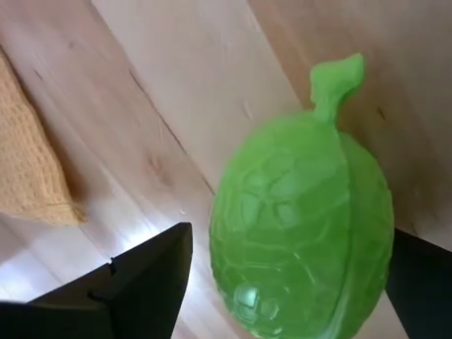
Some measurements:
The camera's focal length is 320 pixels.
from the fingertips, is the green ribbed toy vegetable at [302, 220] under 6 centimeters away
yep
